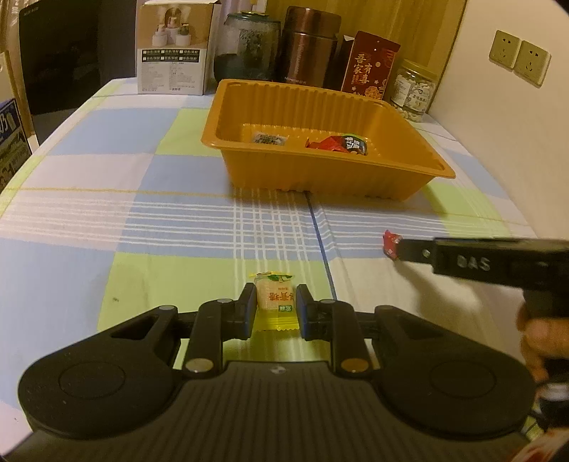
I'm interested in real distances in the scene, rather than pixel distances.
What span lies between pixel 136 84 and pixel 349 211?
50.2cm

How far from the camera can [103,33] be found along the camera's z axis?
429 mm

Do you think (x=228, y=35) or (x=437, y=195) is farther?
(x=228, y=35)

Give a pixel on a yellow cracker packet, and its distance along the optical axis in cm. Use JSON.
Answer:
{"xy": [274, 302], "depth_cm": 14.3}

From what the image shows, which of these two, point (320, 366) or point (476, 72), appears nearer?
point (320, 366)

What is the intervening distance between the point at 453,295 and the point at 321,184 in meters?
0.177

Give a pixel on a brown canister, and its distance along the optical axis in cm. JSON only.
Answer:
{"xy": [307, 53], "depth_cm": 42.8}

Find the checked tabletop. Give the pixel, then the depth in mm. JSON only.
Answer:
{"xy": [106, 220], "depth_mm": 206}

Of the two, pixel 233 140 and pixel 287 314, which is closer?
pixel 287 314

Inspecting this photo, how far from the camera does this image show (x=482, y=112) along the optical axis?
1.473 ft

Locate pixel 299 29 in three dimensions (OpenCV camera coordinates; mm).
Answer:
(41, -368, 399)

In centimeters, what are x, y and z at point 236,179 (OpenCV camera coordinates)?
(-4.0, -4.5, 25.6)

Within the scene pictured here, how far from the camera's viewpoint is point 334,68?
1.685 feet

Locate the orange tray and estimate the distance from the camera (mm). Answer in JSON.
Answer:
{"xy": [320, 185], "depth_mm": 270}

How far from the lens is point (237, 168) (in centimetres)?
24.0

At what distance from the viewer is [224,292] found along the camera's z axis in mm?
186

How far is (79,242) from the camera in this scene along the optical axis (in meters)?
0.184

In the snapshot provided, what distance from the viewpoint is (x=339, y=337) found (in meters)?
0.075

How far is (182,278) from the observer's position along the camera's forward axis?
7.33 inches

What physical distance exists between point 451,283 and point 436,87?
0.647 m

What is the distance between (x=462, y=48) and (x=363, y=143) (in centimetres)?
52.2
